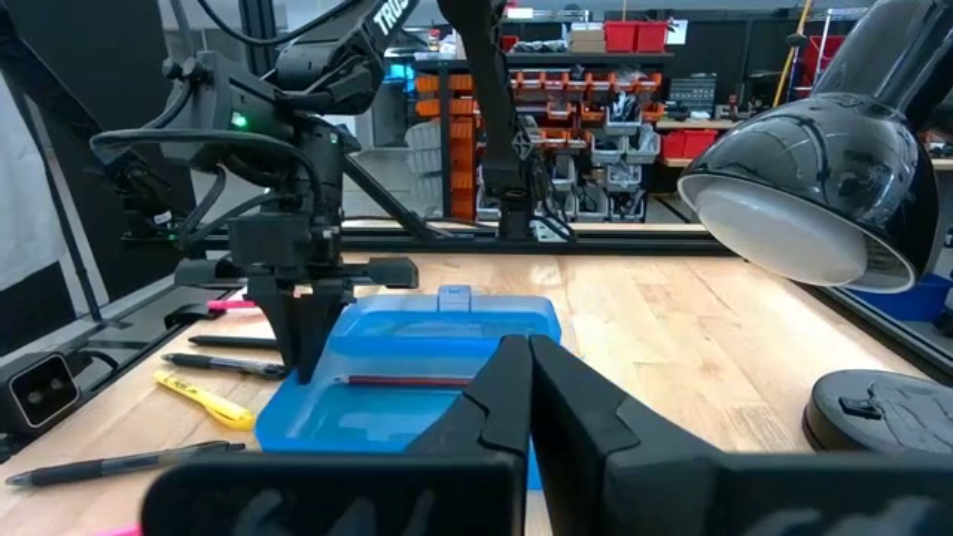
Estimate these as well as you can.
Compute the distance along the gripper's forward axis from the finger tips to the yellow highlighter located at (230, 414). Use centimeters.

21.6cm

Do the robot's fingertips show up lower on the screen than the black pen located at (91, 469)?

No

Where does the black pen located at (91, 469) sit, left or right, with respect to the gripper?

Left

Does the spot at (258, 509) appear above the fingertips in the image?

No

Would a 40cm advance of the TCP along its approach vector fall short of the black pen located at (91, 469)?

No

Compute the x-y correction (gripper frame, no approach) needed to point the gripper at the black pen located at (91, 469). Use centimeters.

Left by 27.3cm / down by 18.5cm

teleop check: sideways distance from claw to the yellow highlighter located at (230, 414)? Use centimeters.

Left by 20.5cm

